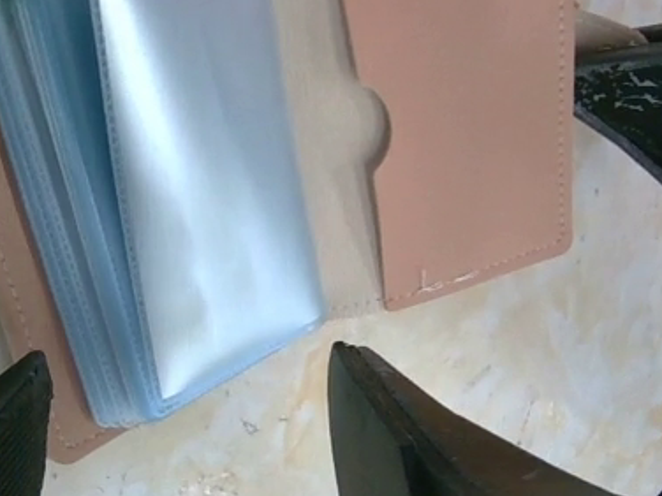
[request] At what distance from the camera does the spot at (275, 34) appear, in mm?
[reply] roughly 174 mm
[request] How much distance separates the camera from the spot at (601, 394), in mm?
[reply] roughly 334 mm
[request] Identify the one closer to the camera: the spot at (412, 312) or the spot at (180, 18).
[reply] the spot at (180, 18)
[request] Please verify whether the lens is less than 300 mm from the spot at (544, 141). Return a boolean.
[reply] true
[request] Please tell me the depth of the spot at (50, 74) as seen from the camera. Use mm.
[reply] roughly 139 mm
[request] Depth to the spot at (326, 41), please. Use mm.
[reply] roughly 183 mm
